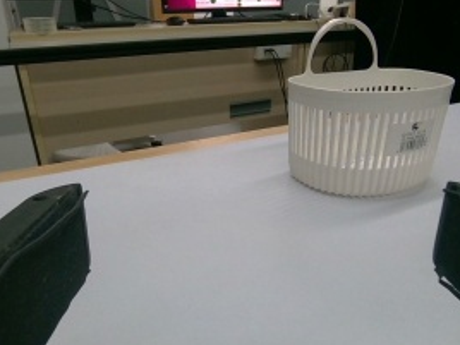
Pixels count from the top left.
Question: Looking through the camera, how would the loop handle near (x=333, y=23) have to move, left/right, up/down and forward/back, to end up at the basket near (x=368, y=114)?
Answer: right by 0.4in; down by 4.1in; back by 2.5in

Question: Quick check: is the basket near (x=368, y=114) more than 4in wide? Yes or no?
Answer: yes

